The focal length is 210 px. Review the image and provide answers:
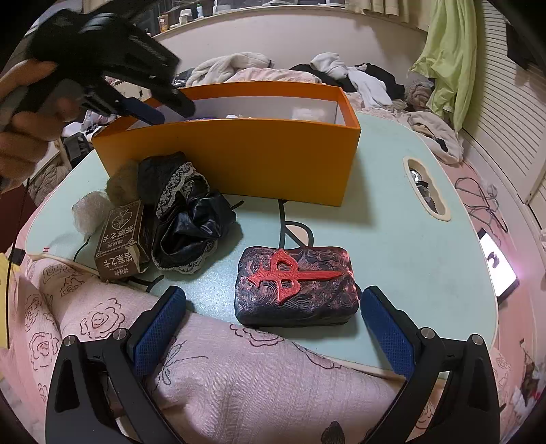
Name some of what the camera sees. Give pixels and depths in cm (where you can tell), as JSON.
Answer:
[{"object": "red symbol", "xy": [297, 283], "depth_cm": 9.3}, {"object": "mint table", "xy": [392, 239], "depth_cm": 13.4}, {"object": "brown card box", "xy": [119, 236], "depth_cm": 11.5}, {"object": "pink blanket", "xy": [239, 376], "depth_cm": 6.3}, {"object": "brown fur ball", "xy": [123, 181], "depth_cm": 13.9}, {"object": "lit phone", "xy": [498, 270]}]

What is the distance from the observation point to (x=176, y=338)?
0.258 ft

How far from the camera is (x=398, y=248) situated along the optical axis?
0.422ft

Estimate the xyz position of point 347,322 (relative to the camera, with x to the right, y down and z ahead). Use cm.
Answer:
(4.1, 5.1, 10.0)

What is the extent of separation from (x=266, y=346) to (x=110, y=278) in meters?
0.109

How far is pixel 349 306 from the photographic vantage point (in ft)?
0.290

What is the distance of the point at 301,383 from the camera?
6.4cm

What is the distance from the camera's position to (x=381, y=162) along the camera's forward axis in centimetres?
19.9

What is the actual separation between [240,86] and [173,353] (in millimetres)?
248

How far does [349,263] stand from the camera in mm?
101

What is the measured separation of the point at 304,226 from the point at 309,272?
53mm

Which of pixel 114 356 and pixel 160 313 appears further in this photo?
pixel 160 313

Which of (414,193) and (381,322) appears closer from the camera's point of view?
(381,322)

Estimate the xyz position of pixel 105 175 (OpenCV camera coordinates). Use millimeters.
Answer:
(-223, -71, 209)

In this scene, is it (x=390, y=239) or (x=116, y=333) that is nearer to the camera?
(x=116, y=333)

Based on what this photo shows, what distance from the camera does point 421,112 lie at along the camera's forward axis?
612mm

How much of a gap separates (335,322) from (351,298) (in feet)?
0.052

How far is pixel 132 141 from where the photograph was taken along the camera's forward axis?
0.131 m
